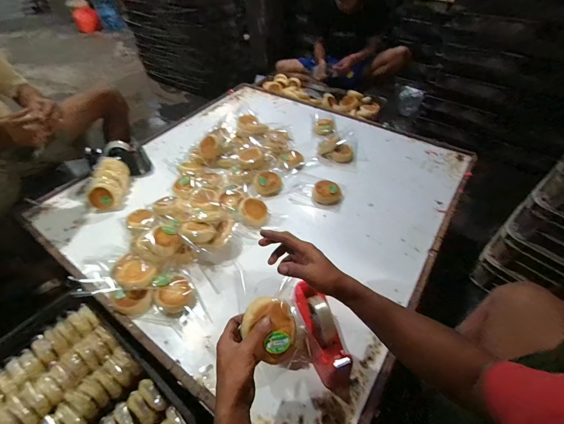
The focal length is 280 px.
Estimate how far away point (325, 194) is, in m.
0.933
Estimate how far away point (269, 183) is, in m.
0.969
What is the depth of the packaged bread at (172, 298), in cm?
70.0
